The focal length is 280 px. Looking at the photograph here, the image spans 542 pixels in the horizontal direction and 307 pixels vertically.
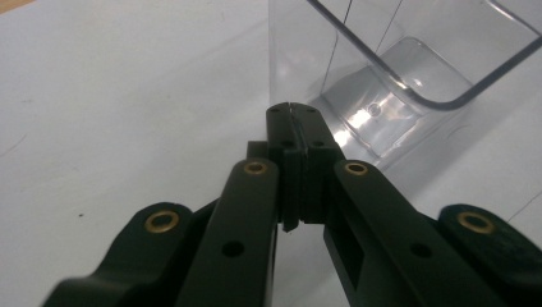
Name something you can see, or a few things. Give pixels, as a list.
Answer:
- clear box (410, 77)

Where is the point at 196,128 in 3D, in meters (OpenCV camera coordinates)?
(-0.044, -0.015, 0.164)

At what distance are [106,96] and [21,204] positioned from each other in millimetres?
74

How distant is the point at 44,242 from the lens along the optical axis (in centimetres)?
13.9

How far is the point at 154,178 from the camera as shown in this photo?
0.152m

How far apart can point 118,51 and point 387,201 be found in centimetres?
19.4

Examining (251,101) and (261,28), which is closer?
(251,101)

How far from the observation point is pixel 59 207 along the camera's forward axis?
14.5 centimetres

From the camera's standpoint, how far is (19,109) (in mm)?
169

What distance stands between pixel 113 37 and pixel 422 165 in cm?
21.6

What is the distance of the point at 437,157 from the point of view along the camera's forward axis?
0.516 feet

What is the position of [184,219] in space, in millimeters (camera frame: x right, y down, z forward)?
(-20, 15, 65)

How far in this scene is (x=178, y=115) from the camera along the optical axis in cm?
16.7

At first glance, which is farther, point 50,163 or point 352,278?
point 50,163

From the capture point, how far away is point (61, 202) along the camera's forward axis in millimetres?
146

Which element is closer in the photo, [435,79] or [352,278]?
[352,278]

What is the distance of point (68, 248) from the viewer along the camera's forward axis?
0.137 metres

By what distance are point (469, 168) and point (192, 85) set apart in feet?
0.560
